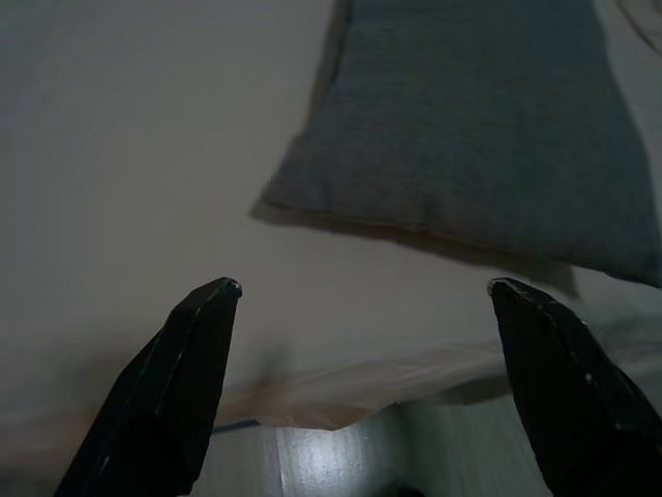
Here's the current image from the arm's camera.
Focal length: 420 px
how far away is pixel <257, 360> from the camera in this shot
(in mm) Its depth is about 287mm.
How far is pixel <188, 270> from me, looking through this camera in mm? Roughly 303mm from the viewpoint.
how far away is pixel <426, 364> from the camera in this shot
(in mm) 316mm, roughly.
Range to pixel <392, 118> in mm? 303mm or so.
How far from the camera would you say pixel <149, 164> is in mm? I'd estimate 342mm.
